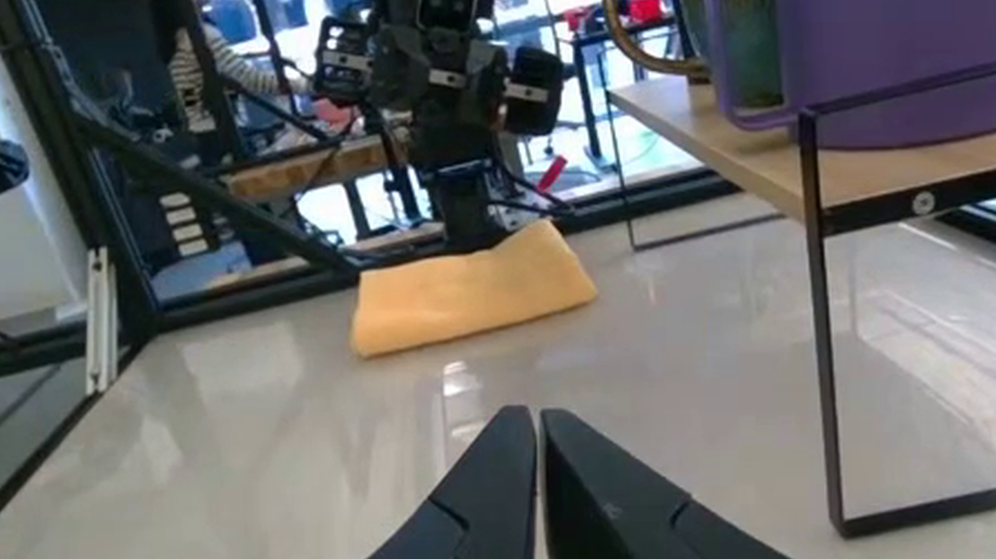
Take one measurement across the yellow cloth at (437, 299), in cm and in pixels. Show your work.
Real span ≈ 19.1 cm
Opposite edges: (352, 325), (576, 258)
Span in the image = √((576 - 352)² + (325 - 258)²) = 234 px
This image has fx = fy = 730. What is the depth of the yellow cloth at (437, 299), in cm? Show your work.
Distance = focal length · real span / span in the image = 730 · 19.1 / 234 = 59.6 cm
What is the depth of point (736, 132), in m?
0.37
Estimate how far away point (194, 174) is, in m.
0.71
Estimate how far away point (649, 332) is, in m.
0.52
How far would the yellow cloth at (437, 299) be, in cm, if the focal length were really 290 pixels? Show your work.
Distance = focal length · real span / span in the image = 290 · 19.1 / 234 = 23.7 cm
